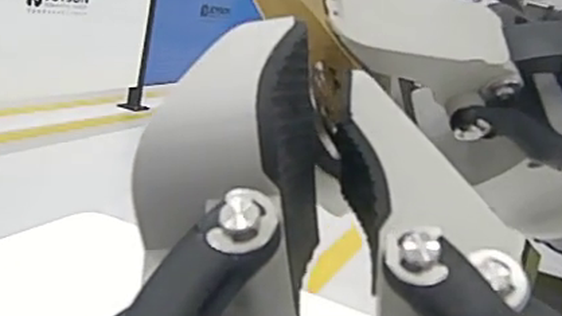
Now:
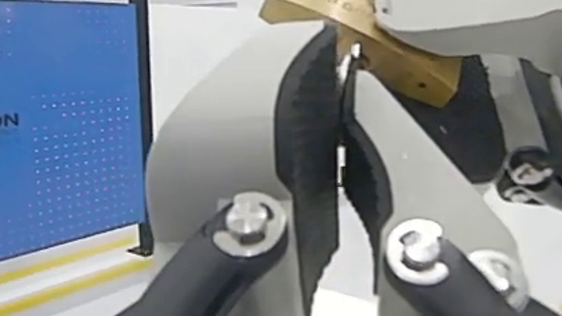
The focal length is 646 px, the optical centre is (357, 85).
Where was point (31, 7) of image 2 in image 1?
out of view
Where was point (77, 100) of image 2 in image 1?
out of view
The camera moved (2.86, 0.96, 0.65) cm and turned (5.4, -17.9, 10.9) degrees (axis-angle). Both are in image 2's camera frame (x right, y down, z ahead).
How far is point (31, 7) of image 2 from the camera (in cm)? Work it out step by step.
Same point in image 1: out of view, so can't triangulate
Depth by eye ≈ 226.9 cm
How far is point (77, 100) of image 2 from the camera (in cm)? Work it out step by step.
Same point in image 1: out of view, so can't triangulate
Depth by eye ≈ 242.6 cm
